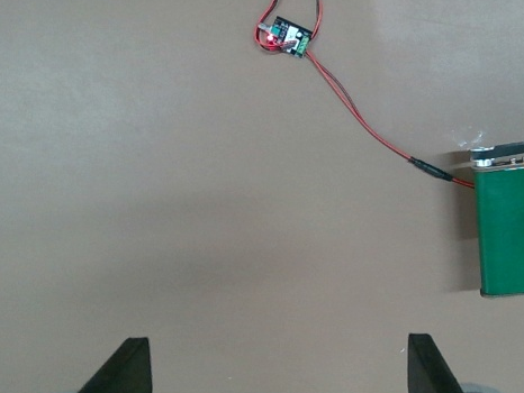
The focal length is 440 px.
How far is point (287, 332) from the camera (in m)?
0.609
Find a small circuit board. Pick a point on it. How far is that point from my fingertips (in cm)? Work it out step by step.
Where the fingertips would meet: at (282, 345), depth ≈ 16.4 cm
Small circuit board: at (291, 36), depth ≈ 53.5 cm
Ahead = object depth - fingertip depth = 53.5 - 16.4 = 37.1 cm
Right of the fingertips ≈ -1.1 cm
Down from the fingertips ≈ -24.0 cm
Distance = sqrt(ahead^2 + right^2 + down^2) = sqrt(37.1^2 + (-1.1)^2 + (-24.0)^2) = 44.2 cm
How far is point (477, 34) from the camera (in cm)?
53.3
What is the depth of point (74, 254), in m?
0.606
